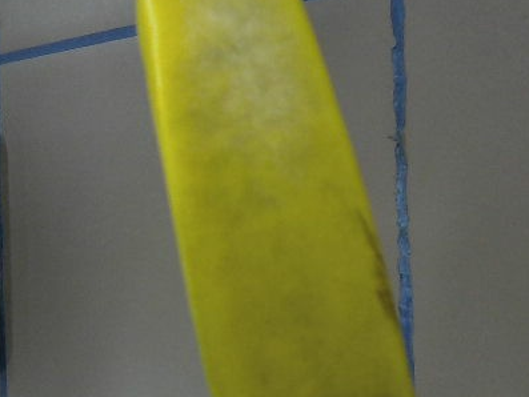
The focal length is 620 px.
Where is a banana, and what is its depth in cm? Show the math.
Position in the image: (296, 328)
Endpoints: (177, 244), (366, 198)
Apparent size = sqrt((366 - 177)^2 + (244 - 198)^2) = 195 px
True size: about 4.2 cm
Depth = focal length * true size / apparent size = 620 * 4.2 / 195 = 13.4 cm
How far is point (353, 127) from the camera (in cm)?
43.0
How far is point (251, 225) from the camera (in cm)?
12.6
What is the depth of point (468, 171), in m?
0.394
